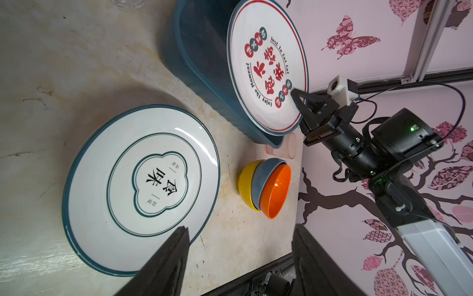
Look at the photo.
Prompt: How far ahead of the fingertips, in the direction they point, is the green plate at 142,188 (cm)?
Response: 11.2

Prompt: Identify whether the green plate at 142,188 is left or right of the gripper in the image.
Response: left

